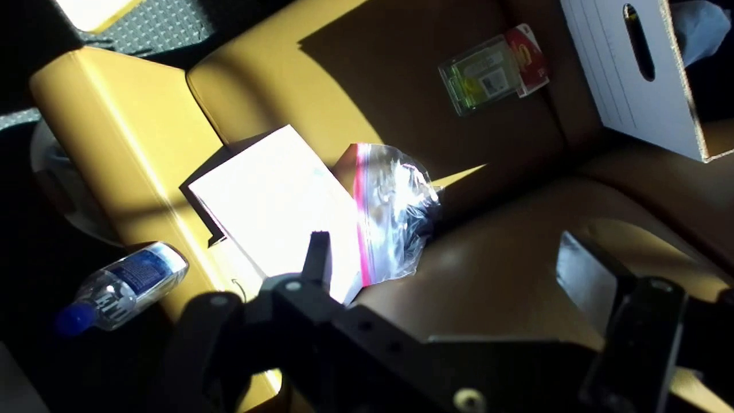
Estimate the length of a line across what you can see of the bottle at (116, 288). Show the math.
Real size ≈ 6.7 cm
Edges: (102, 267), (136, 316)
Size in pixels = √((136 - 102)² + (316 - 267)²) = 60 px
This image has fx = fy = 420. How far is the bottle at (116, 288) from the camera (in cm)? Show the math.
Distance = focal length × real size / size in pixels = 420 × 6.7 / 60 = 46.9 cm
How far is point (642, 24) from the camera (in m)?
0.513
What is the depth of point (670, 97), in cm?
53.8
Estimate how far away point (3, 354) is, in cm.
140.1
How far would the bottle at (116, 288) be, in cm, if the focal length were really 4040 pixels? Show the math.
Distance = focal length × real size / size in pixels = 4040 × 6.7 / 60 = 451.1 cm
